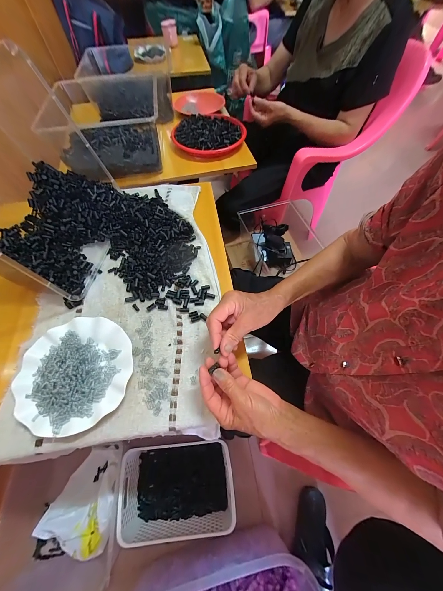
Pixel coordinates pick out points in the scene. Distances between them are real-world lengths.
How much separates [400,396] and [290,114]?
83.4cm

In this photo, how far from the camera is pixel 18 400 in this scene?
1.107ft

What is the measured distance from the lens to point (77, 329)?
398 mm

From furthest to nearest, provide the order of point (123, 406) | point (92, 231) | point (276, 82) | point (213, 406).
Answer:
point (276, 82) → point (92, 231) → point (123, 406) → point (213, 406)

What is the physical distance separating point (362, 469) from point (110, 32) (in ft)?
5.447

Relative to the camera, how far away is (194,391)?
36.2 cm

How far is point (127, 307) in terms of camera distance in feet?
1.416

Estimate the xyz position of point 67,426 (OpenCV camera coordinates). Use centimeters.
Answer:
(-23.0, 19.5, 32.2)

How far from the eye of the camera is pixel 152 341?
0.401 metres

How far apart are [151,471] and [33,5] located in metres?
2.093

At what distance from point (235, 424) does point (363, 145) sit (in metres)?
0.909

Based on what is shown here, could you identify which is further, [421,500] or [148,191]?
[148,191]

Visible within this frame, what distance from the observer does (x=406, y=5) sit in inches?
20.61

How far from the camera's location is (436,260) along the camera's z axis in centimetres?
22.7

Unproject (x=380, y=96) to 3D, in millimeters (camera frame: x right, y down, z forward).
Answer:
(480, -601, 654)

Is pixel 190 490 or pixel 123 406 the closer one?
pixel 123 406

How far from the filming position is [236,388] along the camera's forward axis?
305 mm

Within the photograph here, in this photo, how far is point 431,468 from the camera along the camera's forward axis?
181mm

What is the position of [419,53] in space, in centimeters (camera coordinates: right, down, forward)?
(55.3, -67.4, 60.4)

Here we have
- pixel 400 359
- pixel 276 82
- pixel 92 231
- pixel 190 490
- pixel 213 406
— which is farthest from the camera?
pixel 276 82

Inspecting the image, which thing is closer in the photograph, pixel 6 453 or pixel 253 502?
pixel 6 453

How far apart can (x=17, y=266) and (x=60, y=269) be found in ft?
0.330

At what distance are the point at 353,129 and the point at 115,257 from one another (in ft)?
2.768
